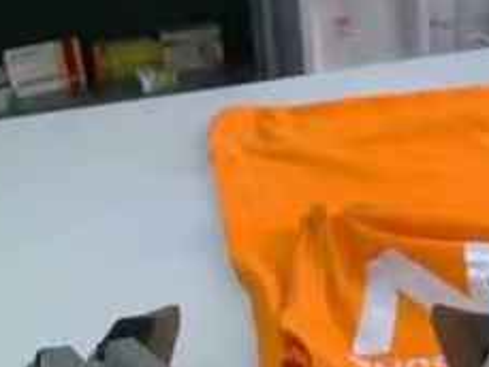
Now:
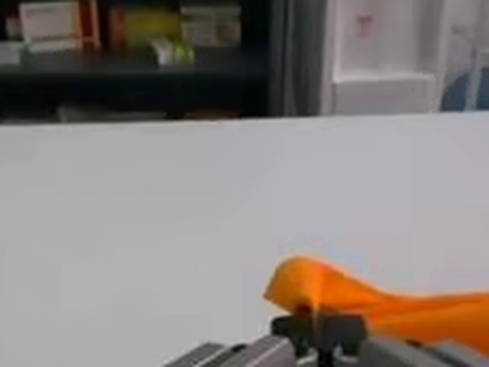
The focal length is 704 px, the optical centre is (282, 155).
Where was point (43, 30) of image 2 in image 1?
[29, 74]
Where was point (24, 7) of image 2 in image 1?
[8, 54]
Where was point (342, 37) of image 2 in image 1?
[321, 40]
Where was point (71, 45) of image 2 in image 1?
[58, 85]
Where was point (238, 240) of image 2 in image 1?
[154, 197]
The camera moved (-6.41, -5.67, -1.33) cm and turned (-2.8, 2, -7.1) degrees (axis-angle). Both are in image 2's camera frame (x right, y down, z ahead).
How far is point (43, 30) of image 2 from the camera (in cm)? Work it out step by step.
Same point in image 1: (29, 74)
Lens distortion: small
With the camera's turn undone = (29, 74) rotated by (2.8, -2, 7.1) degrees = (13, 5)
Parallax in x = 13 - 43 = -30 px
Pixels from centre = 13 - 282 = -269 px
Depth = (focal length * move right - pixels from centre * move ahead) / parallax = (704 * (-6.41) - (-269) * (-1.33)) / (-30) = (-4512.64 - 357.77) / (-30) = -4870.41 / (-30) = 162.3 cm
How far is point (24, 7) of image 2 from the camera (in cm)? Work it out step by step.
Same point in image 1: (8, 54)
Lens distortion: small
With the camera's turn undone = (8, 54) rotated by (2.8, -2, 7.1) degrees = (-6, -19)
Parallax in x = -6 - 24 = -30 px
Pixels from centre = -6 - 282 = -288 px
Depth = (focal length * move right - pixels from centre * move ahead) / parallax = (704 * (-6.41) - (-288) * (-1.33)) / (-30) = (-4512.64 - 383.04) / (-30) = -4895.68 / (-30) = 163.2 cm
